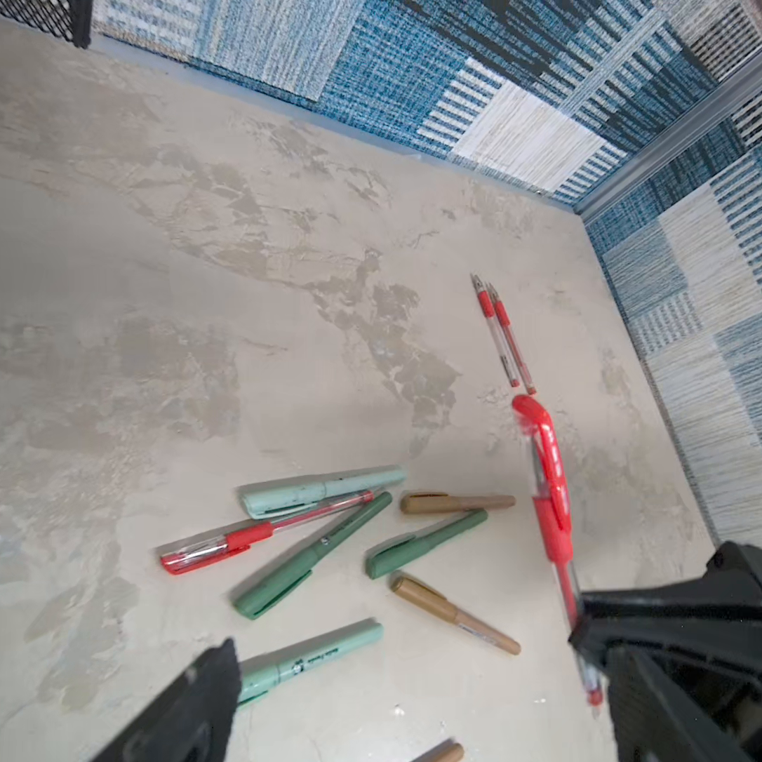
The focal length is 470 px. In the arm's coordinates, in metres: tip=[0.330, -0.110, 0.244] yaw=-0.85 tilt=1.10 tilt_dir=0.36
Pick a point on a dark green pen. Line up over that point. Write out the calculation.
Dark green pen: pixel (283, 580)
Going straight down, the gripper lands at: (168, 691)
Offset right in the image ≈ 0.051 m
Offset up in the image ≈ 0.058 m
Image right, in the arm's axes = (cos(yaw), sin(yaw)) = (cos(-0.85), sin(-0.85)) = (0.660, -0.751)
Image up, in the arm's axes = (-sin(yaw), cos(yaw)) = (0.751, 0.660)
Move = offset right * image right + offset up * image up = 0.051 * (0.660, -0.751) + 0.058 * (0.751, 0.660) = (0.077, 0.000) m
Target = tip + move = (0.330, -0.110) + (0.077, 0.000) = (0.407, -0.110) m
Length of the move = sqrt(0.077^2 + 0.000^2) = 0.077 m
Lined up already (within 0.02 m)? 0.077 >= 0.02, so no
